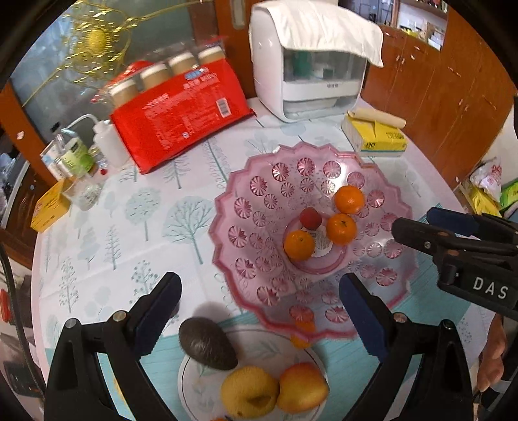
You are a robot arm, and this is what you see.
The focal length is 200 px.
the dark red fruit @ (310, 218) - width (centimeters):
3.3
depth reading for the avocado (centimeters):
18.5
